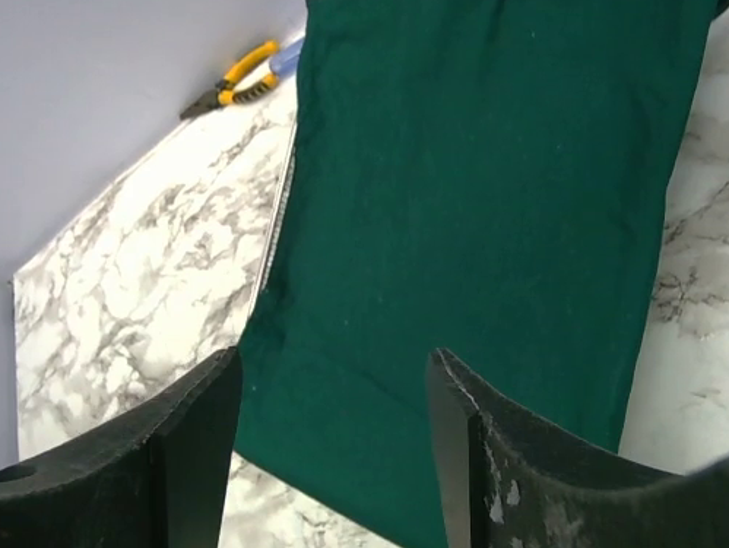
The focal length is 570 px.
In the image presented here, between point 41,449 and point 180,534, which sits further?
point 41,449

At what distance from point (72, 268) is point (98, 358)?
15.7cm

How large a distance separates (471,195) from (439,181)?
3.1 centimetres

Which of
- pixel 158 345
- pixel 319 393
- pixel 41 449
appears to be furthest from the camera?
pixel 41 449

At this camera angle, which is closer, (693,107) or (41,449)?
(693,107)

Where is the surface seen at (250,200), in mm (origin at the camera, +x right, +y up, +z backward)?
(-119, 76, -599)

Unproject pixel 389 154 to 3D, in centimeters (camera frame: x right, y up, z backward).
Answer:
(1.8, 9.0, -43.3)

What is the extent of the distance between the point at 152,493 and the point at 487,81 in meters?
0.345

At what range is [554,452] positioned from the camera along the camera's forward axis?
79mm

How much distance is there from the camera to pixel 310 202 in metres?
0.481

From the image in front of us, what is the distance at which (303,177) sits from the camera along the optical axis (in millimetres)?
492

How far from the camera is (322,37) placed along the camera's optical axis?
0.457 metres

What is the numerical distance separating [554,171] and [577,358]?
4.19 inches

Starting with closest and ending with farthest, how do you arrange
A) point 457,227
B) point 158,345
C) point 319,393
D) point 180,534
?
1. point 180,534
2. point 457,227
3. point 319,393
4. point 158,345

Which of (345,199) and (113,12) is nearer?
(345,199)

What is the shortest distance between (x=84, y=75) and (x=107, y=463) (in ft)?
2.077

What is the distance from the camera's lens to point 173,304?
64.9cm

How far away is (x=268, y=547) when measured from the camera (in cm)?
50.9

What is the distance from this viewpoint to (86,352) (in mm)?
741

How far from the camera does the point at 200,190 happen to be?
0.652 metres

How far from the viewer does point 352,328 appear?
1.418ft

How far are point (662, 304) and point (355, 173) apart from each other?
23.7 centimetres

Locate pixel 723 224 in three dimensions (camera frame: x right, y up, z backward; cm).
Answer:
(21.6, 3.0, -34.5)
